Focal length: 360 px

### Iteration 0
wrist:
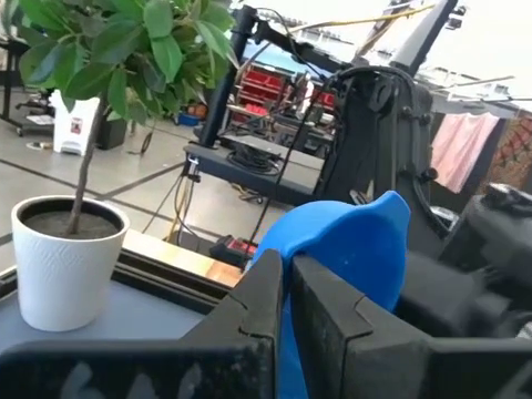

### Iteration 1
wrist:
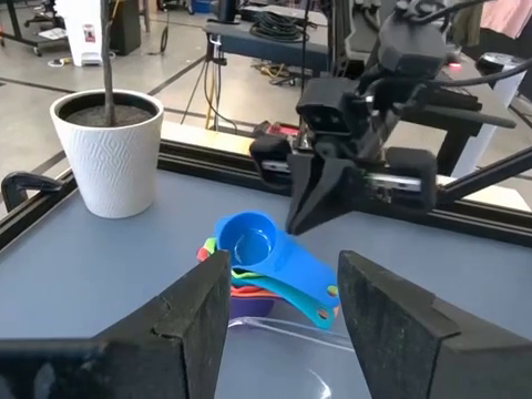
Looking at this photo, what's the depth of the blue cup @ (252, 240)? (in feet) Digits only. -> 1.2
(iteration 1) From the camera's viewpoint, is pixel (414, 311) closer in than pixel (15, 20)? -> Yes
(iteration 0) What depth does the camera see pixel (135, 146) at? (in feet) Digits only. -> 15.4
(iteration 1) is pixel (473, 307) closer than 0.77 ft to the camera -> No
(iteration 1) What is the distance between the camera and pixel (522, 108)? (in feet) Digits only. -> 12.9
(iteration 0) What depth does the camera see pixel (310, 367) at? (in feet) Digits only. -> 0.3
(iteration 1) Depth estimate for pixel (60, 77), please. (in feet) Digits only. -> 10.8
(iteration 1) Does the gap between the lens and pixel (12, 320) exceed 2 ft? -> No
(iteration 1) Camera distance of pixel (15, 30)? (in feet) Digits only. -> 12.3
